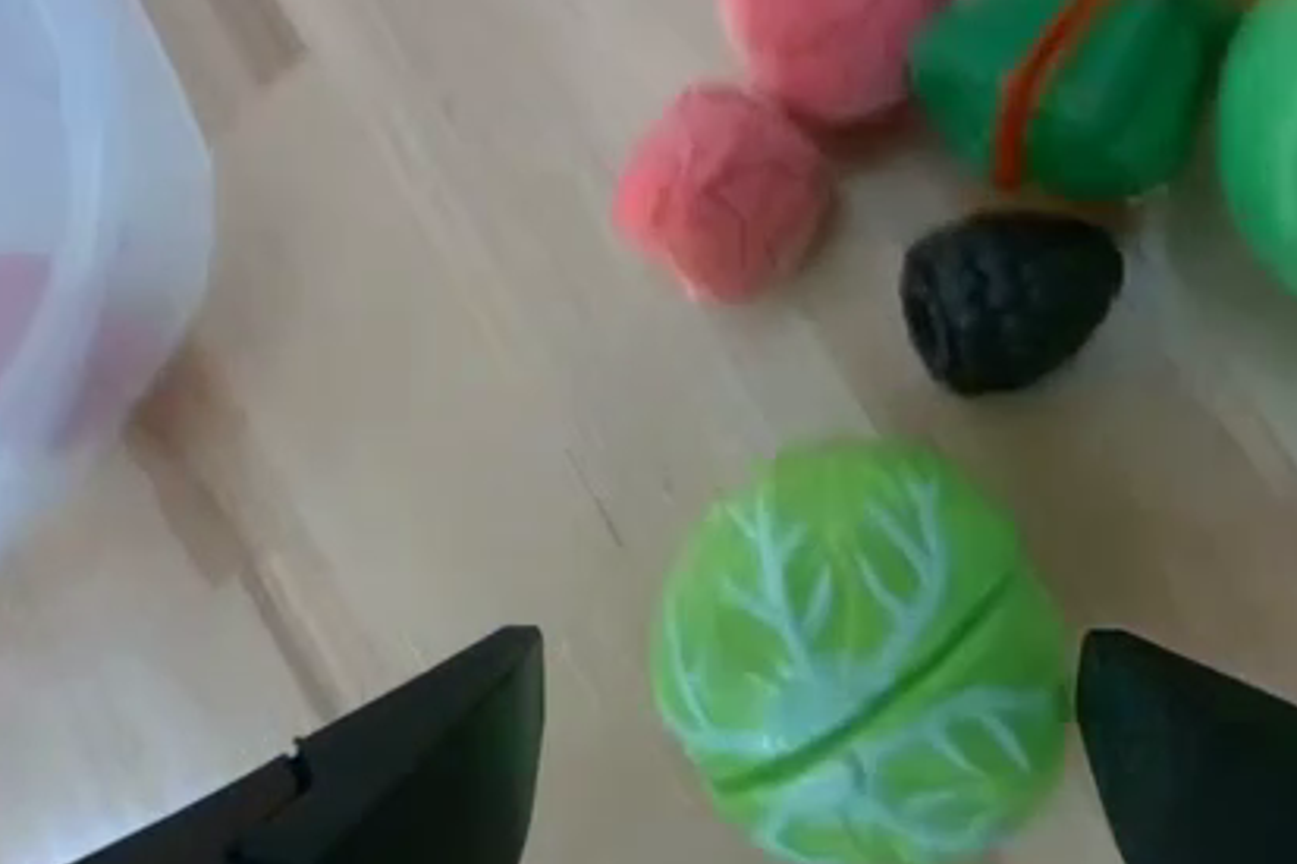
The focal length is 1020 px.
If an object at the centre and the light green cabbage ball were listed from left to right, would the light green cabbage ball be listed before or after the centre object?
After.
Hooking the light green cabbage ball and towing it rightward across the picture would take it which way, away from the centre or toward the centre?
Away from the centre.
